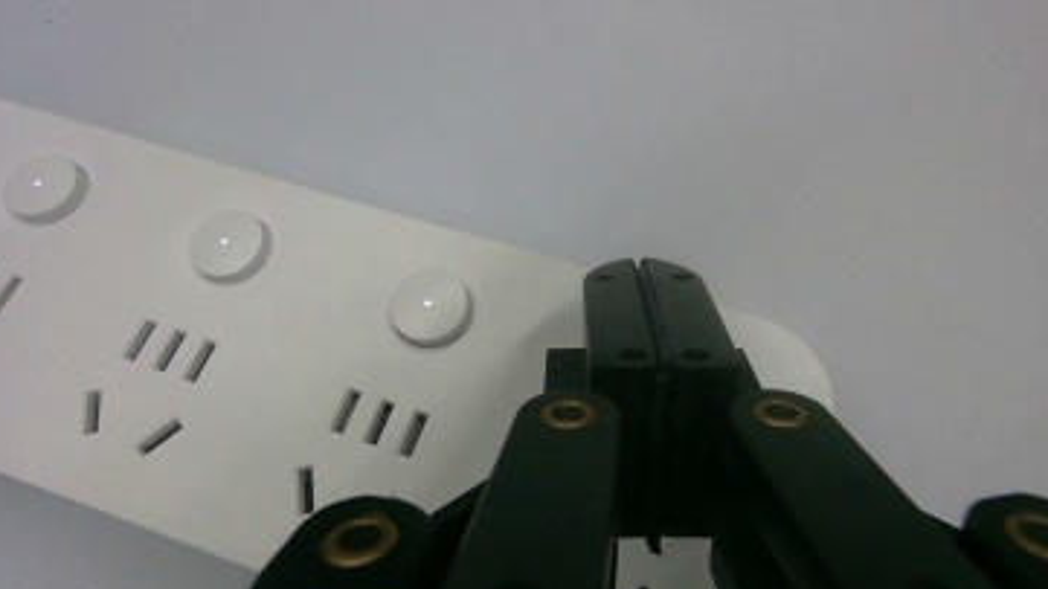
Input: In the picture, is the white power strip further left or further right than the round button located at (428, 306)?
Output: left
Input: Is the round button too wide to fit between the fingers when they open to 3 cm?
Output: no
